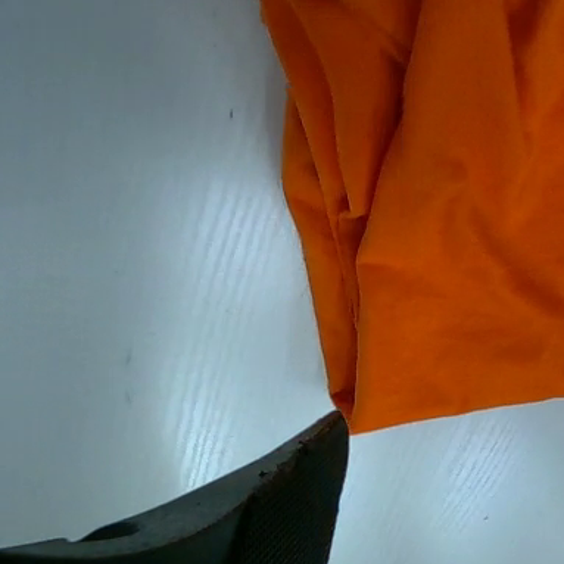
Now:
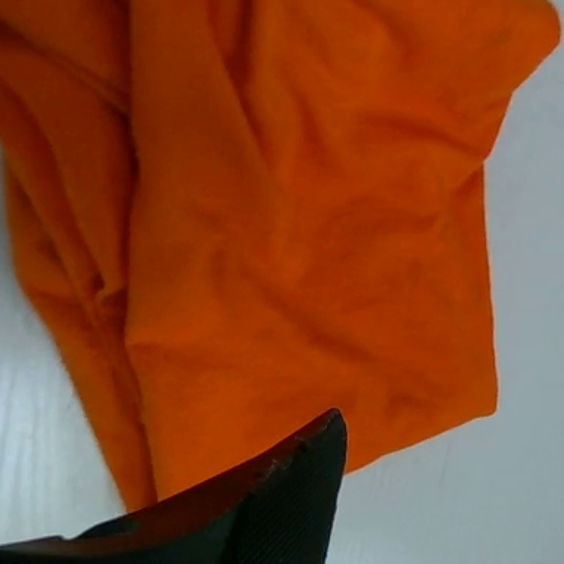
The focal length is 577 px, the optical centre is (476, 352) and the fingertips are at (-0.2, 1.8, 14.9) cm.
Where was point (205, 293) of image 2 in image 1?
[433, 231]
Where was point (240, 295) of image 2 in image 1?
[464, 236]
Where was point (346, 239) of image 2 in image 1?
out of view
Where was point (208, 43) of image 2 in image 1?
[497, 7]
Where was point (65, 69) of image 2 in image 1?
[358, 23]
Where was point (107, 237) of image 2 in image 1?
[361, 170]
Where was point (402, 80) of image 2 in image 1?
out of view
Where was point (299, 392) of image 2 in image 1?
[493, 329]
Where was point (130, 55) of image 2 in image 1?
[419, 13]
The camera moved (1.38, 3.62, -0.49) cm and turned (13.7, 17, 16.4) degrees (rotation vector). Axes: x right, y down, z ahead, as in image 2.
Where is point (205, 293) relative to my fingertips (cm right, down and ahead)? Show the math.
In image 1: (433, 231)
Lens distortion: small
Corrected for the turn = (433, 231) rotated by (-13.7, -17, -16.4) degrees = (241, 410)
Shift in y = 410 - 293 = 117 px
Pixels from centre = 410 - 352 = 58 px
Depth = (focal length * move down - pixels from centre * move ahead) / shift = (577 * 3.62 - 58 * (-0.49)) / 117 = (2088.74 - (-28.42)) / 117 = 2117.16 / 117 = 18.1 cm
Right of the camera = (x - centre x) * depth / focal length = (205 - 476) * 18.1 / 577 = -8.5 cm
Down from the camera = (y - centre y) * depth / focal length = (293 - 352) * 18.1 / 577 = -1.9 cm
Offset = (right, down, depth) - fingertips = (-8.5, -1.9, 18.1) - (-0.2, 1.8, 14.9) = (-8.3, -3.7, 3.2) cm
Between the fingers? no
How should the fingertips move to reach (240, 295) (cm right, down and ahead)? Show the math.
In image 1: (464, 236)
Lens distortion: small
Corrected for the turn = (464, 236) rotated by (-13.7, -17, -16.4) degrees = (276, 406)
Shift in y = 406 - 295 = 111 px
Pixels from centre = 406 - 352 = 54 px
Depth = (focal length * move down - pixels from centre * move ahead) / shift = (577 * 3.62 - 54 * (-0.49)) / 111 = (2088.74 - (-26.46)) / 111 = 2115.2 / 111 = 19.1 cm
Right of the camera = (x - centre x) * depth / focal length = (240 - 476) * 19.1 / 577 = -7.8 cm
Down from the camera = (y - centre y) * depth / focal length = (295 - 352) * 19.1 / 577 = -1.9 cm
Offset = (right, down, depth) - fingertips = (-7.8, -1.9, 19.1) - (-0.2, 1.8, 14.9) = (-7.6, -3.7, 4.2) cm
Between the fingers? no
